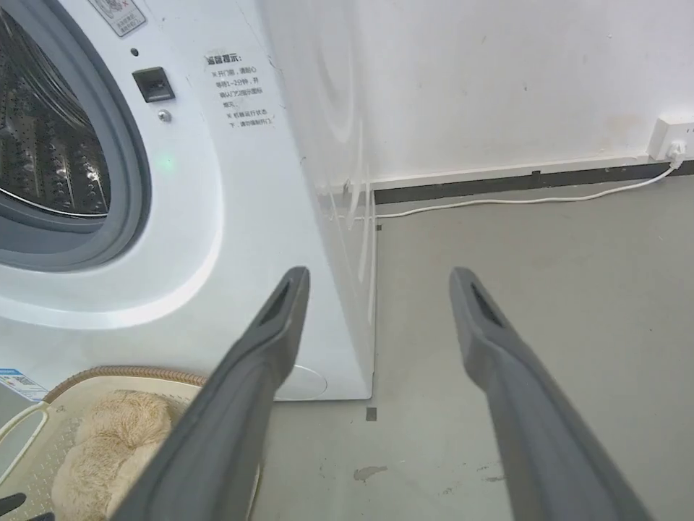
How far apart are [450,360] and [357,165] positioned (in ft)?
1.158

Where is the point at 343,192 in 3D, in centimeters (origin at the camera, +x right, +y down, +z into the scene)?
(-0.4, -7.9, 41.3)

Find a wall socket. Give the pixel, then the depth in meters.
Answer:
[679, 133], 0.699 meters

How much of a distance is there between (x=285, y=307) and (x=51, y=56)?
0.921 ft

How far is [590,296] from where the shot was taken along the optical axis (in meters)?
0.609

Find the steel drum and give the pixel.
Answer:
(3, 130)

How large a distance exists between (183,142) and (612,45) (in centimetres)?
78.8

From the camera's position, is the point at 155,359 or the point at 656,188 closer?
the point at 155,359

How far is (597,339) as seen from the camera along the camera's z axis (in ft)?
1.805

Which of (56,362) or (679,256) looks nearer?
(56,362)

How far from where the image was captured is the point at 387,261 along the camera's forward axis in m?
0.773

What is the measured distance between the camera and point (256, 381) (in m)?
0.074

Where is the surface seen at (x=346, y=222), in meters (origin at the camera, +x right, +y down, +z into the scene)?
(-0.001, -0.045, 0.419)

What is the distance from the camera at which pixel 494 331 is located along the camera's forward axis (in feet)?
0.279

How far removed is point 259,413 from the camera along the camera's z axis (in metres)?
0.072

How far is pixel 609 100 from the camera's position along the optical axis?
0.690 metres

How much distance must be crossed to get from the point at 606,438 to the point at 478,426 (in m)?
0.168

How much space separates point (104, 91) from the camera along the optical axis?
258 millimetres

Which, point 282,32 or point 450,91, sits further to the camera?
point 450,91
